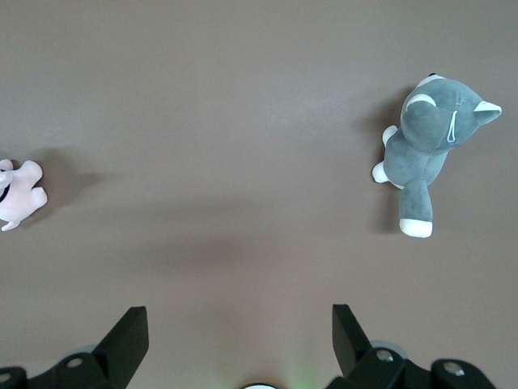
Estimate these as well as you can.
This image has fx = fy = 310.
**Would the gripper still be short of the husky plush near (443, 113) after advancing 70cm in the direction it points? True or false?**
False.

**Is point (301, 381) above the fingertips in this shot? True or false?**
False.

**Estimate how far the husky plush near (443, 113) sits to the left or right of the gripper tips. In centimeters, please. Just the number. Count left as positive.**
-28.5

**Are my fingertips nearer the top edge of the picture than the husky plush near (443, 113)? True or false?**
False.

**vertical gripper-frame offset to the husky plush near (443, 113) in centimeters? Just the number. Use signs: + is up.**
14.7

